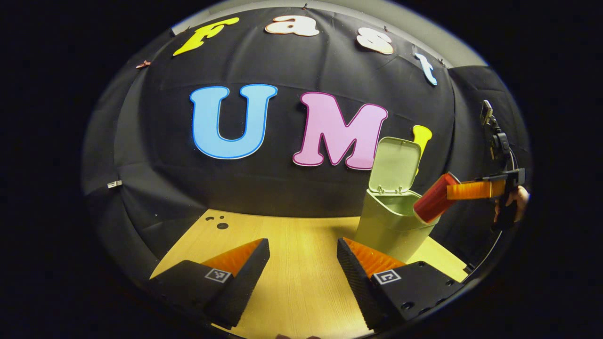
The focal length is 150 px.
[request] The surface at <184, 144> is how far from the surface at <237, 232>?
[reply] 44 cm
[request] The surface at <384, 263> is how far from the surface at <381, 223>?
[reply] 27 cm
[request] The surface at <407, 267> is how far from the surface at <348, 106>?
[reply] 53 cm
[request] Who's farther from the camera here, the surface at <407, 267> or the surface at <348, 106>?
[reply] the surface at <348, 106>
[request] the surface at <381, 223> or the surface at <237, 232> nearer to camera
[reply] the surface at <381, 223>
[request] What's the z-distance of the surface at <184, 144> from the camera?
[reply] 42 cm
